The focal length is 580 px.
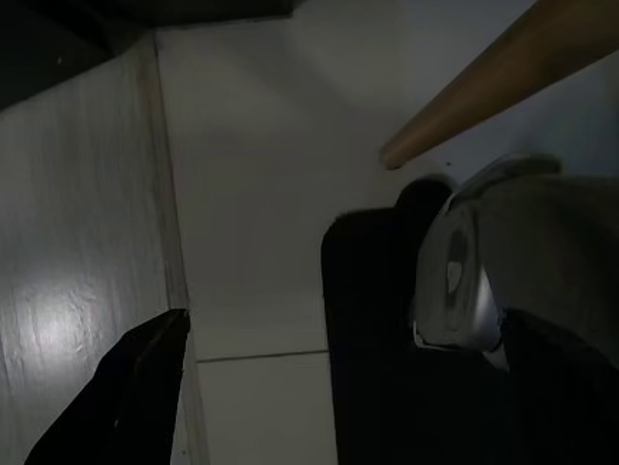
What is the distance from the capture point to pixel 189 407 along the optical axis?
0.564 metres

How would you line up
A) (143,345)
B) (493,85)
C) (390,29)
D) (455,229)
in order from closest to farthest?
(143,345)
(493,85)
(455,229)
(390,29)

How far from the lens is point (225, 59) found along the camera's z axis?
0.526 m

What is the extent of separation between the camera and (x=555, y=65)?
0.193m

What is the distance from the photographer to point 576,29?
0.574ft

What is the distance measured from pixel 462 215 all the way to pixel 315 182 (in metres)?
0.279

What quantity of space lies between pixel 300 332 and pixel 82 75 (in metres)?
0.308

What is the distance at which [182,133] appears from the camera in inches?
21.07

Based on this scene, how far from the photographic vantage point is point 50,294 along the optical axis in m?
0.549

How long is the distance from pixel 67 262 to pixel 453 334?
401 mm

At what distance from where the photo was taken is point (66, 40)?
0.424 metres

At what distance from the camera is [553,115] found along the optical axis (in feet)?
1.697

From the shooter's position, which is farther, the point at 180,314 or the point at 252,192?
the point at 252,192

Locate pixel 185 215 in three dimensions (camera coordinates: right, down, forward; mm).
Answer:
(-116, -16, 544)

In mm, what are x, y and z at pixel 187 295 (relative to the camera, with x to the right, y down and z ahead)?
(-115, 60, 552)

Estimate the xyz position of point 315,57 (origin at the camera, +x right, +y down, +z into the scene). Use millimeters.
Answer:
(5, -154, 522)

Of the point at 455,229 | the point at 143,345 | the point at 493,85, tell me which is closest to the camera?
the point at 143,345

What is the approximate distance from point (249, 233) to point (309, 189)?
7.0 cm

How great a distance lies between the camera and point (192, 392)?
1.845ft

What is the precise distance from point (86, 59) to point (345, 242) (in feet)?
0.892

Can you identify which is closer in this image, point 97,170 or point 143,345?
point 143,345

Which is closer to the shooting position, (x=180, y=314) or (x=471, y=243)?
(x=180, y=314)

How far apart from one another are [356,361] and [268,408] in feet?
0.327
